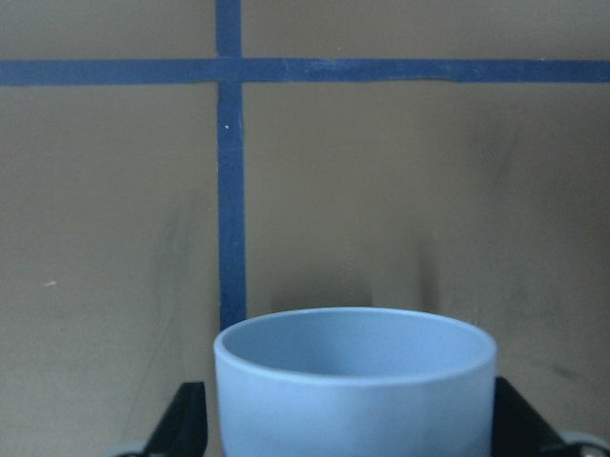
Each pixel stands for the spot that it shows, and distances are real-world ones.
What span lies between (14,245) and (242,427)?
0.114 m

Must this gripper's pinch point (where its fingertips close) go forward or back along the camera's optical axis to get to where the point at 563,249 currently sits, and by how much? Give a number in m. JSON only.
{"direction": "forward", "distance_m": 0.019}

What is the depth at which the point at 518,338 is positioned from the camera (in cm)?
17.5

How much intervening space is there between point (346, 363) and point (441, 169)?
8.5cm

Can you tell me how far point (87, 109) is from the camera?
16.8 centimetres

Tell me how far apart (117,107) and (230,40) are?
51mm

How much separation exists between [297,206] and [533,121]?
10.4 cm

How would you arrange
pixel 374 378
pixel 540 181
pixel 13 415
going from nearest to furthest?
pixel 374 378 → pixel 13 415 → pixel 540 181

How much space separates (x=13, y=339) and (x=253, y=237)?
0.308ft

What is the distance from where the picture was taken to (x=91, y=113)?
0.168 metres

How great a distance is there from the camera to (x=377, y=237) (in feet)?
0.570

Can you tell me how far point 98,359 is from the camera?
16.2cm

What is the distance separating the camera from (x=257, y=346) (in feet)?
0.518

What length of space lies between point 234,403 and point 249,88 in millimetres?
117

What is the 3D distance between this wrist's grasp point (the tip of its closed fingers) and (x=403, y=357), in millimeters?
26

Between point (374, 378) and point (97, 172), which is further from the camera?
point (97, 172)

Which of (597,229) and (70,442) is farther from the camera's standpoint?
(597,229)

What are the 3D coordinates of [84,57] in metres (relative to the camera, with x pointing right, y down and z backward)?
(-0.085, -0.066, -0.170)

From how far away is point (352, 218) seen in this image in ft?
0.569

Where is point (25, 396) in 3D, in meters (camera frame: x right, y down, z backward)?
(-0.101, 0.060, -0.159)

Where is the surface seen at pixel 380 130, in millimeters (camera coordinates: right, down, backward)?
(30, -40, -177)

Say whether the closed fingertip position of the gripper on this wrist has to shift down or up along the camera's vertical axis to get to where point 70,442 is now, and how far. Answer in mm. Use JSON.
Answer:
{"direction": "down", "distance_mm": 19}

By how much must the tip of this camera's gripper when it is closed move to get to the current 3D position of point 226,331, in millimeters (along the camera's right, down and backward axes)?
(-41, -21, -1)

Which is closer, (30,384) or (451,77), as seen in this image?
(30,384)

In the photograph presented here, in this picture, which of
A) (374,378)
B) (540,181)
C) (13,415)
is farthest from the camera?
(540,181)

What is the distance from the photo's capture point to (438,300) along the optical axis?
0.174 metres

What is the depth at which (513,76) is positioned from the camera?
0.602 feet
